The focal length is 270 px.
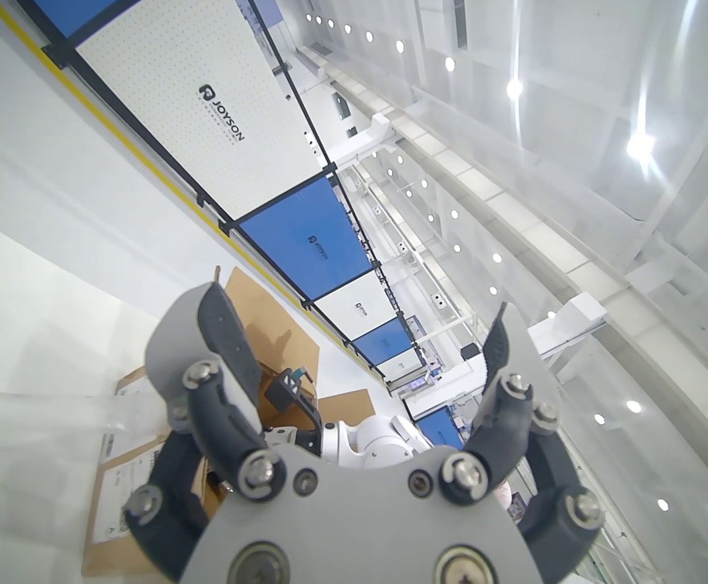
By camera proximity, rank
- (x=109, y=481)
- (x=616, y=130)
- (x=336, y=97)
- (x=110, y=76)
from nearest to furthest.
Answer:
(x=109, y=481)
(x=110, y=76)
(x=616, y=130)
(x=336, y=97)

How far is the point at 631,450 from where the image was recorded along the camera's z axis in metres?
5.195

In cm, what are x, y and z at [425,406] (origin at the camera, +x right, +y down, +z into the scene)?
(172.4, 278.7, 654.4)

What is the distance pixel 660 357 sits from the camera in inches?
146.21

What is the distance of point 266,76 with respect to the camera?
5.911 feet

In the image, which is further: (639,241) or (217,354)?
(639,241)

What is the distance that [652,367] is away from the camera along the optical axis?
156.45 inches

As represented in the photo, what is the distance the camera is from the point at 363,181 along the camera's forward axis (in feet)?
27.083

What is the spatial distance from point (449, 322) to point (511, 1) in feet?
22.258

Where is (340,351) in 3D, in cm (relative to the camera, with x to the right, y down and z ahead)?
(-21.1, 93.9, 429.0)

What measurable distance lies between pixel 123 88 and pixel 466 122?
651.0cm

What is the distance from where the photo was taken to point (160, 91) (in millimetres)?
1684

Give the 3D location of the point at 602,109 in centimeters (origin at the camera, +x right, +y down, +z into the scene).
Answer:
(373.4, -275.9, 366.6)

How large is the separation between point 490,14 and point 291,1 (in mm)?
6377

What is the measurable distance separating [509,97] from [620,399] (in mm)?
6364

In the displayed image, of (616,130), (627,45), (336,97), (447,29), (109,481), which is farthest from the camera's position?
(336,97)

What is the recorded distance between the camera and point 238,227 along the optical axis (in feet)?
8.356

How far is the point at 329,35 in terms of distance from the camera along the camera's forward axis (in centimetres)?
823.6

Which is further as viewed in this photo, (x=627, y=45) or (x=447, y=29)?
(x=447, y=29)

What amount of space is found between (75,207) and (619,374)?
7520mm

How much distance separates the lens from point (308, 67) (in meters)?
7.979

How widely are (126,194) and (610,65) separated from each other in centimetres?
575.7

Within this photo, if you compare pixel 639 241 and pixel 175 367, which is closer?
pixel 175 367
